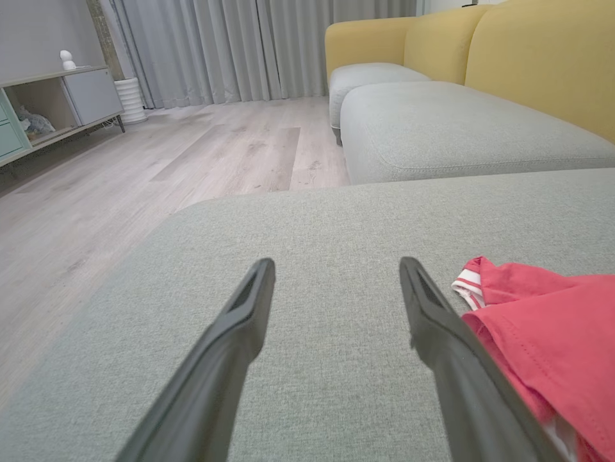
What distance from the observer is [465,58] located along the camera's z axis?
148.8cm

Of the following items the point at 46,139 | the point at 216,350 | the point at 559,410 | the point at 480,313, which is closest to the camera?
the point at 216,350

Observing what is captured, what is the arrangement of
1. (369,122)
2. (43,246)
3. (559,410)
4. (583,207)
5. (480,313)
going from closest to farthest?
(559,410), (480,313), (583,207), (369,122), (43,246)

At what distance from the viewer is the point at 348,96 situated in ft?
4.725

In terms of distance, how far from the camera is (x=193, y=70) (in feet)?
11.487

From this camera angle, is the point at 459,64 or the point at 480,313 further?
the point at 459,64

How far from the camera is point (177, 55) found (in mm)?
3433

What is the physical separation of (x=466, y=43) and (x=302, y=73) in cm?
233.6

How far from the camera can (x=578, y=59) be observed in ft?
2.542

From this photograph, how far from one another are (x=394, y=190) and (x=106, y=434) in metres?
0.394

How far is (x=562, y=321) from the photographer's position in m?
0.173

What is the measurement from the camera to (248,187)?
1.489 meters

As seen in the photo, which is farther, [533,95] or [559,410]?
[533,95]

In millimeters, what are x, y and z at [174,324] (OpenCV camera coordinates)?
(-110, 78, 267)

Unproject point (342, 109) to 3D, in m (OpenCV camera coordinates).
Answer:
(0.165, -0.568, 1.475)

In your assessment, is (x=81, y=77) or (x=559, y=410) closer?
(x=559, y=410)

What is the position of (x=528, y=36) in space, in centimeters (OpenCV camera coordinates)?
(74.7, -66.2, 99.5)

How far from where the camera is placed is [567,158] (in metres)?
0.595

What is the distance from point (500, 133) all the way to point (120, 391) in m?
0.790

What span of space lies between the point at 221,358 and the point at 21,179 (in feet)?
8.133

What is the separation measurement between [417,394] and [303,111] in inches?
114.83

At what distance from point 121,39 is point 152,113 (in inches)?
30.12

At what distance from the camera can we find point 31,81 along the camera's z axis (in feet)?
6.310
